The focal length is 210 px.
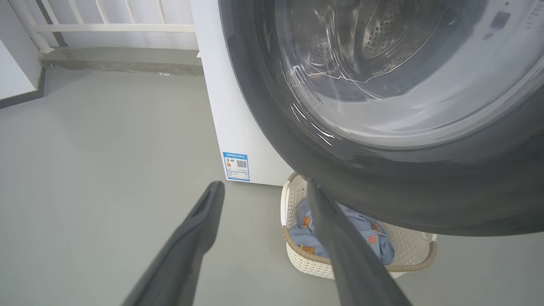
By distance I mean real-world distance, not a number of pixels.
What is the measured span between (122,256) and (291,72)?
1.748 feet

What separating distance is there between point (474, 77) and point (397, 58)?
5.07 inches

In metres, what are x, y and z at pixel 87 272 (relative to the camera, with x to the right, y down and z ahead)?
(-0.392, 0.261, 0.428)

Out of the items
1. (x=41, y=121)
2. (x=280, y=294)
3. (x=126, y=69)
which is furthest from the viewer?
(x=126, y=69)

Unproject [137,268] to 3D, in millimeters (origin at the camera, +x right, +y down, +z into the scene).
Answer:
(-286, 254, 440)

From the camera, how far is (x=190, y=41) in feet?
3.826

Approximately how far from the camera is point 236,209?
55.1cm

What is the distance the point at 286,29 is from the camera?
0.344 meters

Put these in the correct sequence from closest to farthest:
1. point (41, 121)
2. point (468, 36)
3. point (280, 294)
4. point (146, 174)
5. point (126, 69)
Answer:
point (468, 36) → point (280, 294) → point (146, 174) → point (41, 121) → point (126, 69)

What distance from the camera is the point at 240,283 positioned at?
0.426m

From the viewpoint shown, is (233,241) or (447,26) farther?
(233,241)

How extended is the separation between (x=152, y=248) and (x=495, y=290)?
29.56 inches

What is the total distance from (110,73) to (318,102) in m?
1.279

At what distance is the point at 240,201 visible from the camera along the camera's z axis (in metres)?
0.569

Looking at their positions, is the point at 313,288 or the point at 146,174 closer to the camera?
the point at 313,288

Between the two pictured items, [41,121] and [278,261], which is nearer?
[278,261]

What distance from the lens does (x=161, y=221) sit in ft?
1.708

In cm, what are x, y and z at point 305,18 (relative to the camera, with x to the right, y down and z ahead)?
(5.6, -21.8, 34.5)

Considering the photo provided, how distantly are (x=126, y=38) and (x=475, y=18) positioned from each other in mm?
1529

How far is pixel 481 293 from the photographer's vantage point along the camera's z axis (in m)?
0.410

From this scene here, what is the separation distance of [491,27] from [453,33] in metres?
0.051

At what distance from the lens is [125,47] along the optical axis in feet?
4.025

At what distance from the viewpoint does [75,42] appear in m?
1.207
